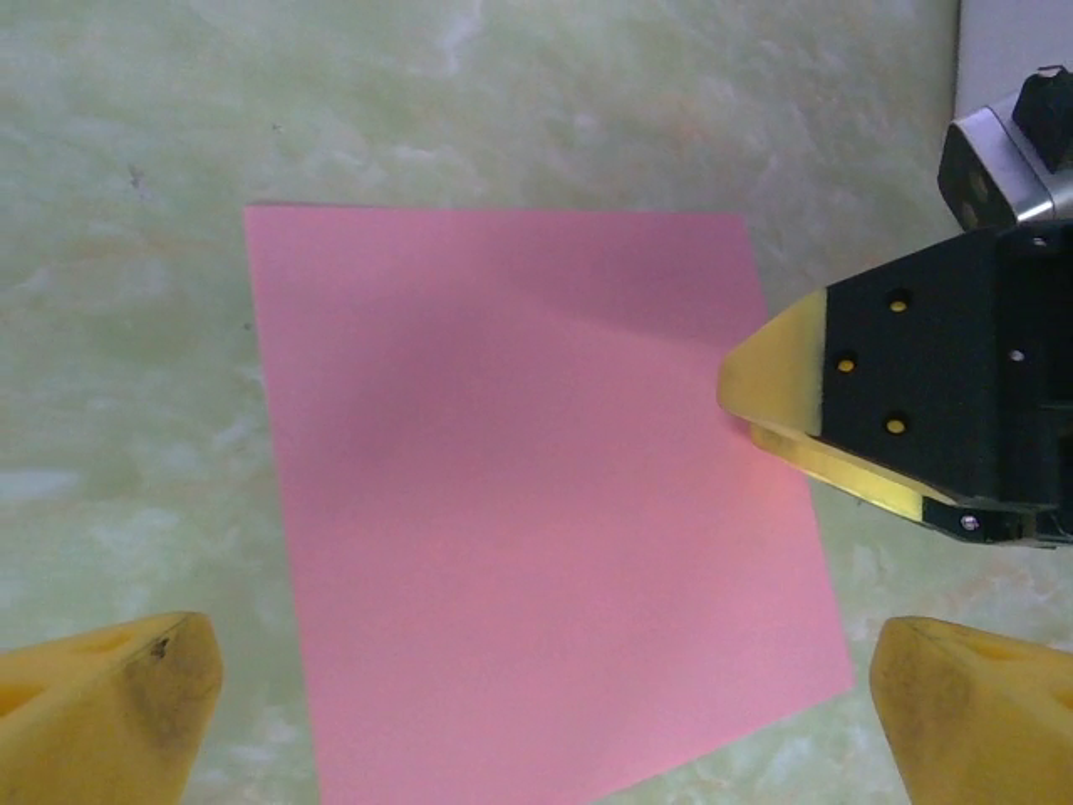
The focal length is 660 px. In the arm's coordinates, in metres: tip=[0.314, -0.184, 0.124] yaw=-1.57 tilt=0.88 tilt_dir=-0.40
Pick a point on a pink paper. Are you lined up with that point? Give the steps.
Pink paper: pixel (564, 591)
Spot straight below the gripper: (383, 595)
Gap right in the image ≈ 0.059 m
Gap up in the image ≈ 0.003 m
Image right, in the arm's axes = (cos(yaw), sin(yaw)) = (cos(-1.57), sin(-1.57)) = (0.001, -1.000)
Image up, in the arm's axes = (-sin(yaw), cos(yaw)) = (1.000, 0.001)
Move = gap right * image right + gap up * image up = 0.059 * (0.001, -1.000) + 0.003 * (1.000, 0.001) = (0.003, -0.059) m
New position = tip + move = (0.314, -0.184) + (0.003, -0.059) = (0.317, -0.243) m
Distance to move = sqrt(0.003^2 + (-0.059)^2) = 0.059 m
Lined up (within 0.02 m)? 0.059 >= 0.02, so no
